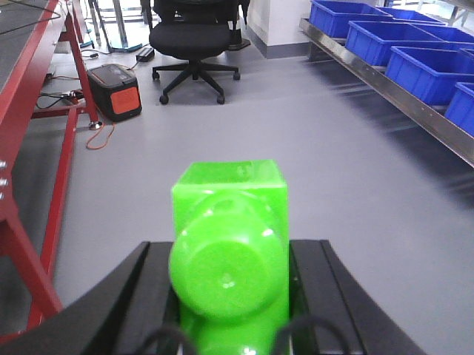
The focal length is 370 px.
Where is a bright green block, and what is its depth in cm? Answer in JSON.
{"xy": [229, 268], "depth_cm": 8.5}
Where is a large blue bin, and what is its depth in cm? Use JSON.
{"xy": [428, 73], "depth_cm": 168.0}
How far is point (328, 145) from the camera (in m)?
2.069
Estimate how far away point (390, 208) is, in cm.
168.0
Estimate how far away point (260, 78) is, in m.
2.748
